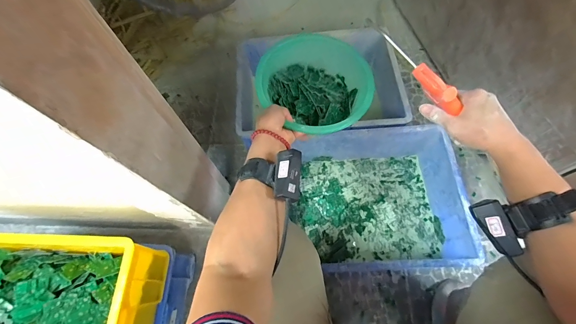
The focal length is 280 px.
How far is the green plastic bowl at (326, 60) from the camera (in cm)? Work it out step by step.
Edges: (254, 83), (374, 83)
Real size ≈ 24.5 cm
Size in the image = 374 - 254 = 120 px
Distance = focal length × real size / size in the image = 280 × 24.5 / 120 = 57.2 cm
